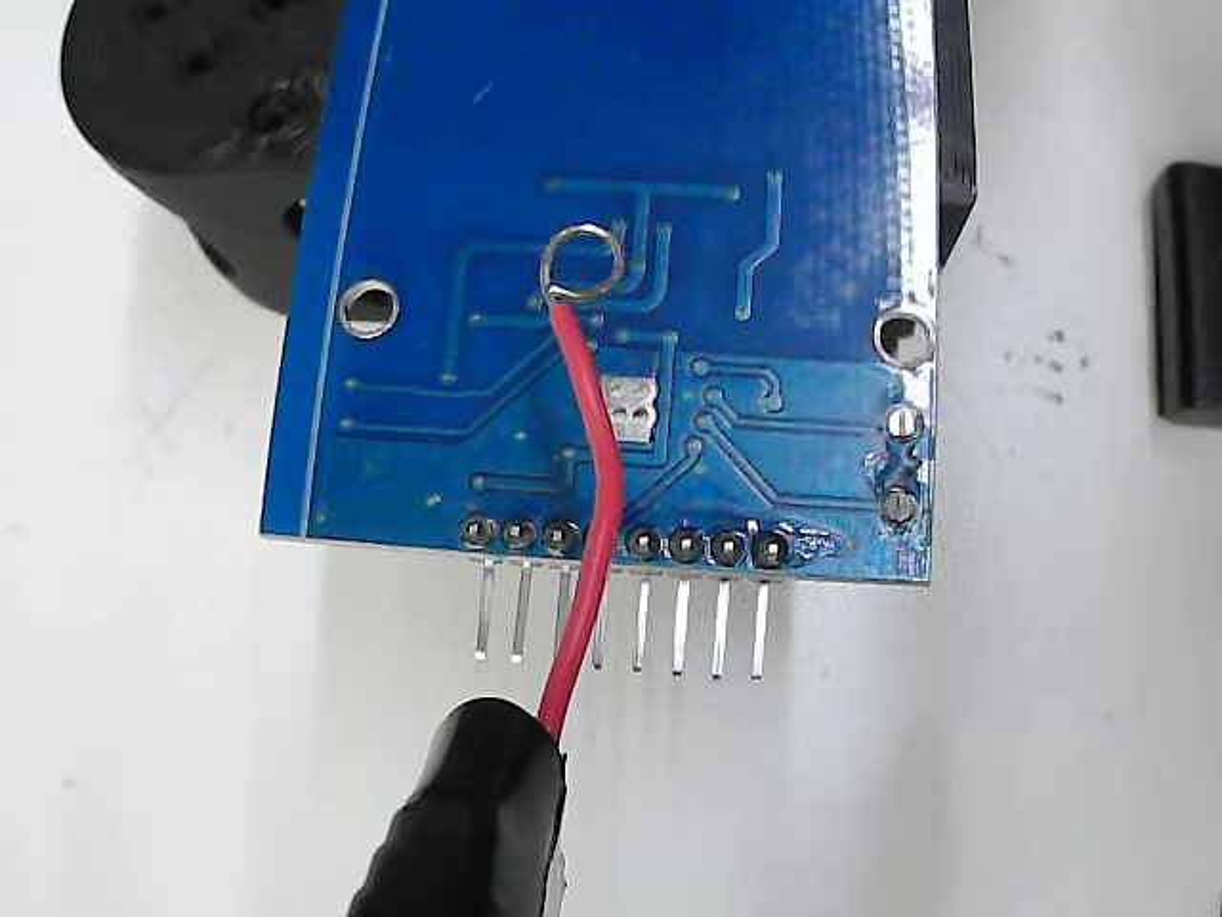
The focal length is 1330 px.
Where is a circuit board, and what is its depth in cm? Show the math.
Position in the image: (762, 113)
Opposite edges: (297, 279), (937, 292)
Span in pixels = sqrt((937 - 297)^2 + (292 - 279)^2) = 640 px
True span: about 8.7 cm
Distance = focal length * true span / span in pixels = 1330 * 8.7 / 640 = 18.1 cm
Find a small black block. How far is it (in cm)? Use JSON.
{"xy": [1188, 285], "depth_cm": 23.2}
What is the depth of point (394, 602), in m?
0.245
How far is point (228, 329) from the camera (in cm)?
26.0
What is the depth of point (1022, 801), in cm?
22.9
